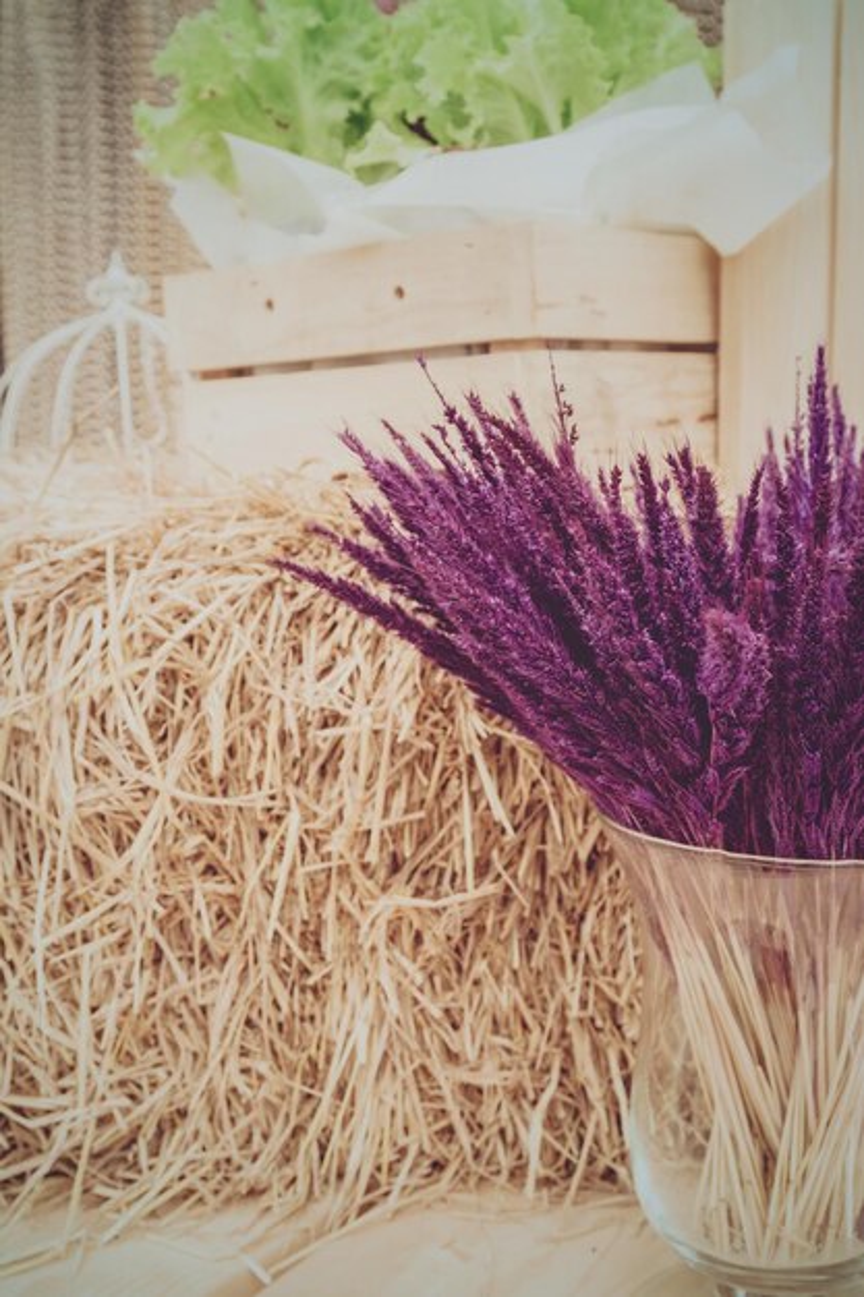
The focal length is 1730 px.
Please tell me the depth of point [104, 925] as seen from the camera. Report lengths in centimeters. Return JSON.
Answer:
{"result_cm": 91.6}
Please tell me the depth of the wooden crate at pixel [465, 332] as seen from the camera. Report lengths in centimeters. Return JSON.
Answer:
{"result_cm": 107.0}
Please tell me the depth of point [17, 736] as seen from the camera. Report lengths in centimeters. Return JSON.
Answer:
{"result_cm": 92.1}
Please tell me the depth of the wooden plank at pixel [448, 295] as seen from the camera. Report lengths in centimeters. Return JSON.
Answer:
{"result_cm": 107.8}
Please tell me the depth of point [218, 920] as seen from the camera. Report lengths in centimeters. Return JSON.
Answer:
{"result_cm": 91.7}
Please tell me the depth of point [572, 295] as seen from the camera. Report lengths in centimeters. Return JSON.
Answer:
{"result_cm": 105.9}
